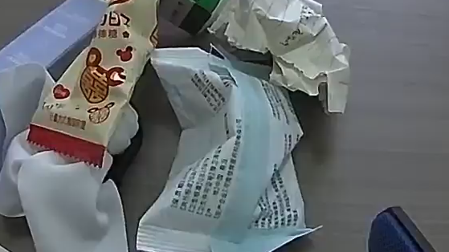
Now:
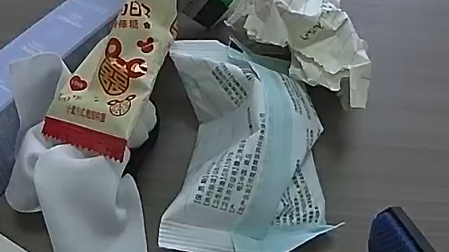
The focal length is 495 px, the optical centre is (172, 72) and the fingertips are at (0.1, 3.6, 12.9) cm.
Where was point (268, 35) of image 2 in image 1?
[248, 42]
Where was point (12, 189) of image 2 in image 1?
out of view
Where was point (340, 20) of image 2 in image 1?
[320, 25]
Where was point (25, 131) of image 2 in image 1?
[10, 138]
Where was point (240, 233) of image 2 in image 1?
[217, 237]
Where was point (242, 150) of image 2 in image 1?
[218, 155]
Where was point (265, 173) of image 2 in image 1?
[241, 178]
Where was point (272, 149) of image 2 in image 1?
[248, 154]
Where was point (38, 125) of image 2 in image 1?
[23, 133]
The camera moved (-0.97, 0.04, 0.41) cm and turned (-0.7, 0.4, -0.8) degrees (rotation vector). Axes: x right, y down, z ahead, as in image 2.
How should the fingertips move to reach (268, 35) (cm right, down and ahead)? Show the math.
In image 1: (248, 42)
Lens distortion: small
With the camera's turn undone = (248, 42) rotated by (0.7, -0.4, 0.8) degrees = (245, 37)
Disparity in x = 245 − 268 = -23 px
Pixels from centre = 245 − 172 = 73 px
Depth = (focal length × move right − pixels from centre × move ahead) ÷ disparity = (495 × (-0.97) − 73 × 0.41) ÷ (-23) = (-480.15 − 29.93) ÷ (-23) = -510.08 ÷ (-23) = 22.2 cm
Right of the camera = (x − centre x) × depth ÷ focal length = (268 − 172) × 22.2 ÷ 495 = 4.3 cm
Down from the camera = (y − centre y) × depth ÷ focal length = (35 − 72) × 22.2 ÷ 495 = -1.7 cm
From the fingertips = (right, down, depth) − fingertips = (4.3, -1.7, 22.2) − (0.1, 3.6, 12.9) = (4.2, -5.3, 9.3) cm
Would closing now pinch that exact spot? no
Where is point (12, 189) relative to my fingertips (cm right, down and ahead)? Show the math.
In image 1: out of view, so can't triangulate
Estimated depth ≈ 19.0 cm
Right of the camera ≈ -6.5 cm
Down from the camera ≈ 4.8 cm
From the fingertips = (right, down, depth) − fingertips = (-6.5, 4.8, 19.0) − (0.1, 3.6, 12.9) = (-6.6, 1.2, 6.1) cm
Would closing now pinch that exact spot? no
